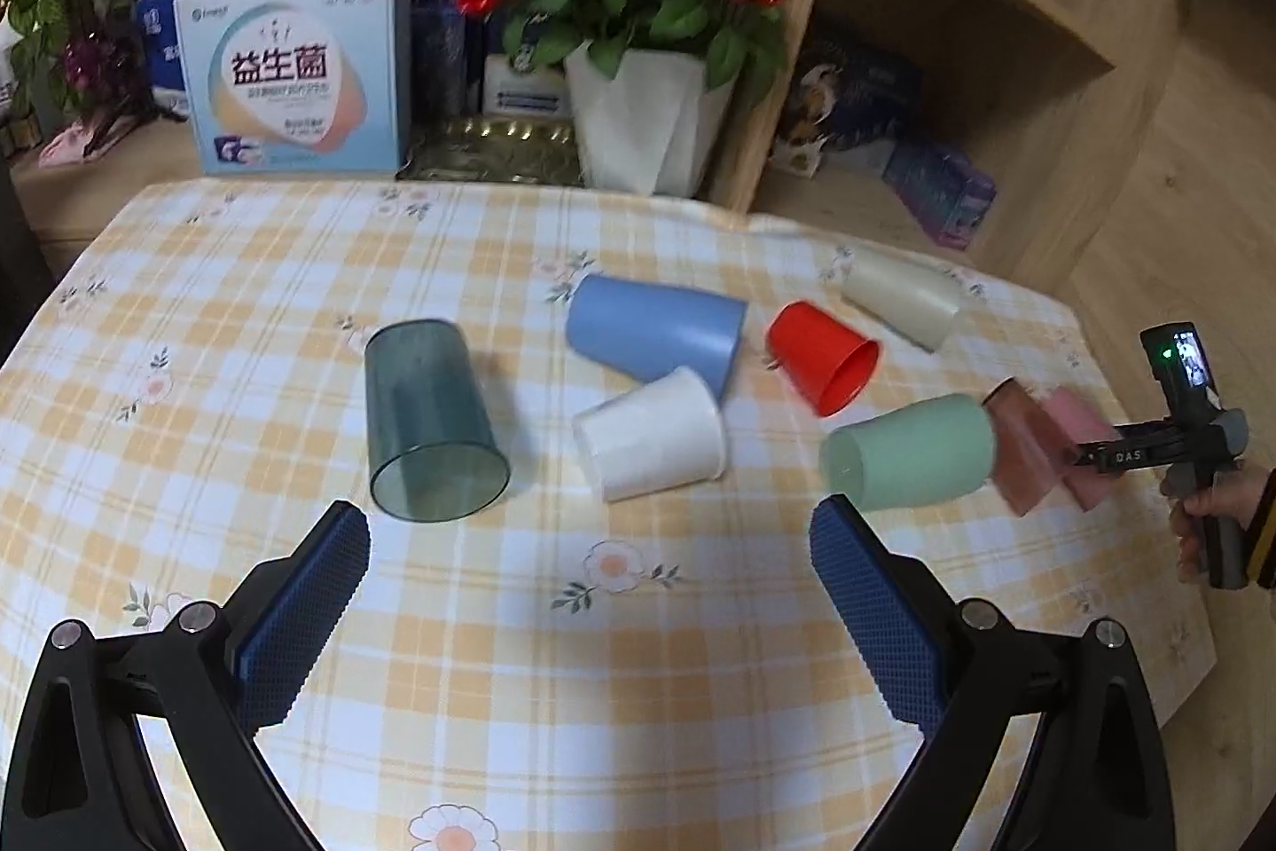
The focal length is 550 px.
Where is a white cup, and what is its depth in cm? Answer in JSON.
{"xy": [656, 437], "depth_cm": 27.1}
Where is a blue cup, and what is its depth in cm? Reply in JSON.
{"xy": [636, 329], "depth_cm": 32.6}
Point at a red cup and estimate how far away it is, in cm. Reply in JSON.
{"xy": [828, 361], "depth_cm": 33.4}
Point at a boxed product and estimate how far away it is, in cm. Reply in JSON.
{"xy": [296, 65], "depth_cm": 46.8}
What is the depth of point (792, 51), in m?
0.39
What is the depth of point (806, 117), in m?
0.64
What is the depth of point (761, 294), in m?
0.45
